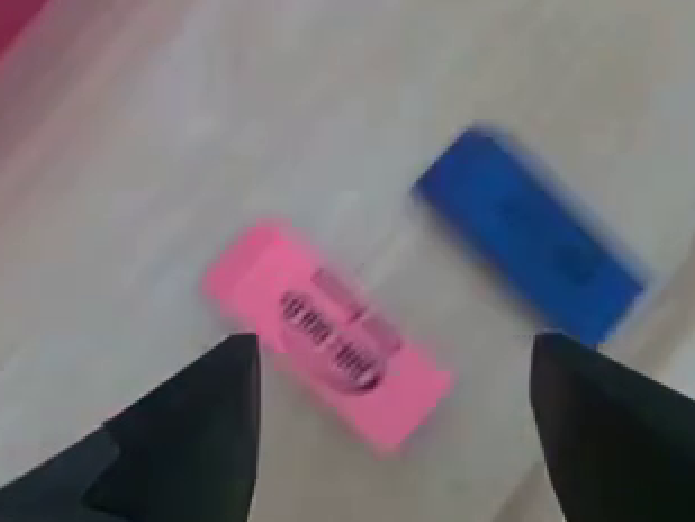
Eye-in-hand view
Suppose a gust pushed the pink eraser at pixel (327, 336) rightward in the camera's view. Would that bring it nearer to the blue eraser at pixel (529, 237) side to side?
Yes

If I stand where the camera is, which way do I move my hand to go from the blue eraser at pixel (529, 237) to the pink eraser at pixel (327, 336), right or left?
Left

